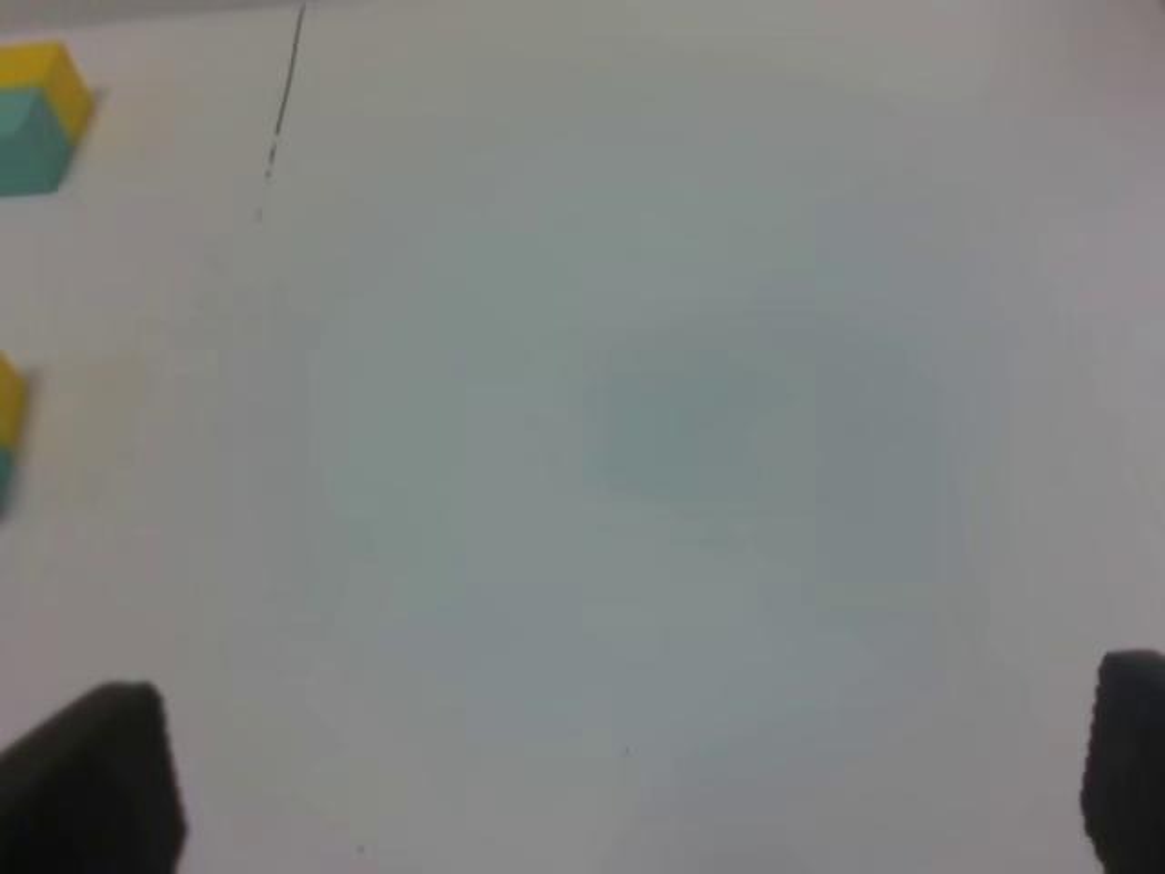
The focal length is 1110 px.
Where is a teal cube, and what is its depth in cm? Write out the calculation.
Location: (33, 141)
Endpoints: (36, 88), (36, 192)
Apparent size = 192 - 88 = 104 px
Actual size ≈ 5.0 cm
Depth = focal length * actual size / apparent size = 1110 * 5.0 / 104 = 53.4 cm
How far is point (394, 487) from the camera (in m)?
0.44
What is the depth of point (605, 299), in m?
0.49
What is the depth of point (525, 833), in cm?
34.9
